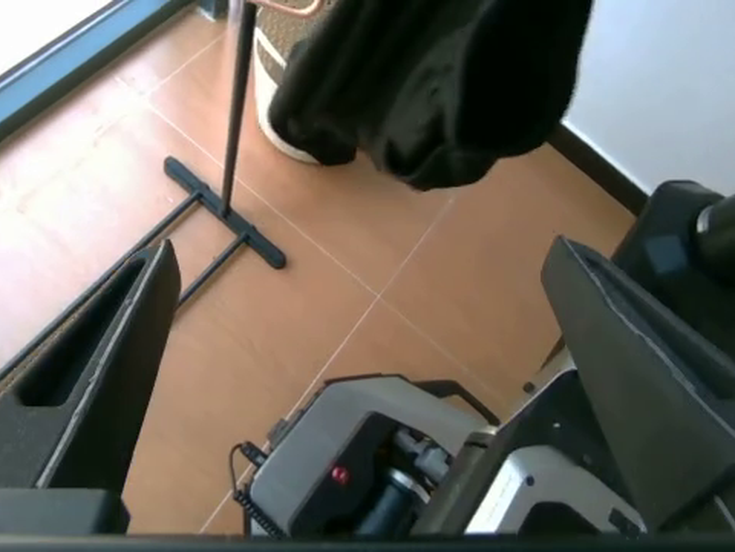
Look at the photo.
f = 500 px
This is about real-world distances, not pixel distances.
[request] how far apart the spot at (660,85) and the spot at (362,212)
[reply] Roughly 83.1 centimeters
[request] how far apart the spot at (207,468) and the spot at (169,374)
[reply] Roughly 22.7 centimeters
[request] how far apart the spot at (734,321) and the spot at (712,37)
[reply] Roughly 101.2 centimeters
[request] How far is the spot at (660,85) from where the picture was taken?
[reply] Roughly 134.1 centimeters
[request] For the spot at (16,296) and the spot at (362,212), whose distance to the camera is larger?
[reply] The spot at (362,212)
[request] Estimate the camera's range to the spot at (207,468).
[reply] Roughly 109.0 centimeters
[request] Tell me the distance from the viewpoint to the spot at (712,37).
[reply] Roughly 119.6 centimeters
